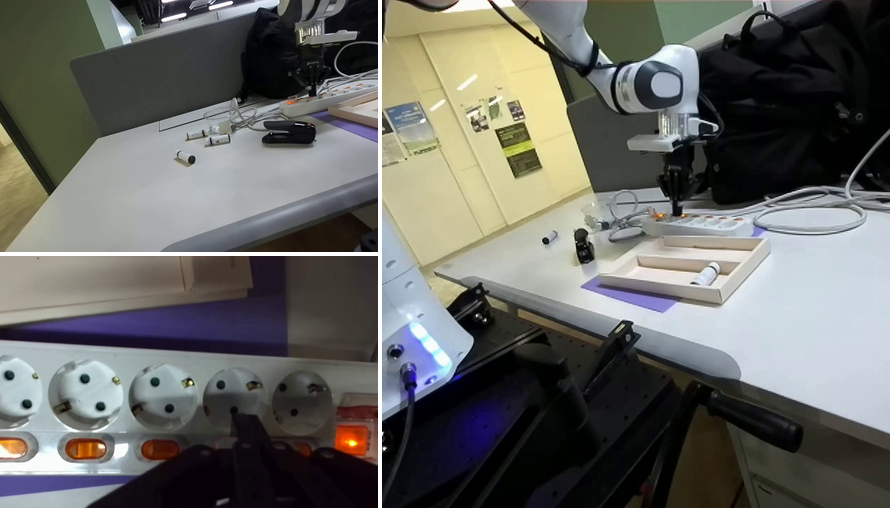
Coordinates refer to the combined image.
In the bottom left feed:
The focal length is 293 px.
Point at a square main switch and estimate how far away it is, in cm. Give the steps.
Pixel: (351, 441)
Opposite edges: (335, 438), (369, 441)
Span in pixels = sqrt((369 - 335)**2 + (441 - 438)**2) = 34 px
Real span ~ 2.3 cm
Depth = focal length * real span / span in pixels = 293 * 2.3 / 34 = 19.8 cm
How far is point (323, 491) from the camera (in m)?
0.091
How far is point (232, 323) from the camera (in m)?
0.207
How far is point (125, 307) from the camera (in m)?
0.170
